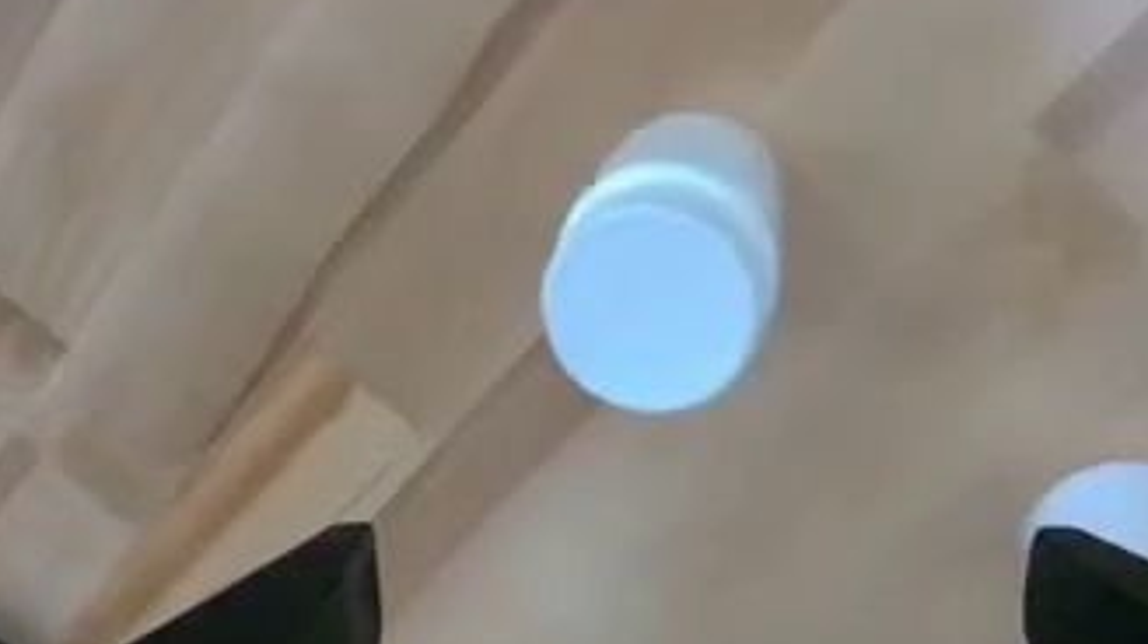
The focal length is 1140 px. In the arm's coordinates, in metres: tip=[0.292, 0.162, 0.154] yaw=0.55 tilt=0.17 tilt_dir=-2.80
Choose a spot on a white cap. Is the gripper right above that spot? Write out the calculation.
White cap: at (659, 281)
Spot straight below the gripper: (752, 350)
Gap right in the picture ≈ -0.014 m
Gap up in the picture ≈ 0.011 m
Picture right, in the arm's axes = (cos(yaw), sin(yaw)) = (cos(0.55), sin(0.55)) = (0.853, 0.523)
Picture up, in the arm's axes = (-sin(yaw), cos(yaw)) = (-0.523, 0.853)
Move = gap right × picture right + gap up × picture up = -0.014 × (0.853, 0.523) + 0.011 × (-0.523, 0.853) = (-0.018, 0.002) m
Target = tip + move = (0.292, 0.162) + (-0.018, 0.002) = (0.274, 0.164) m
Distance to move = √((-0.018)² + 0.002²) = 0.018 m
Lined up (within 0.02 m)? 0.018 < 0.02, so yes
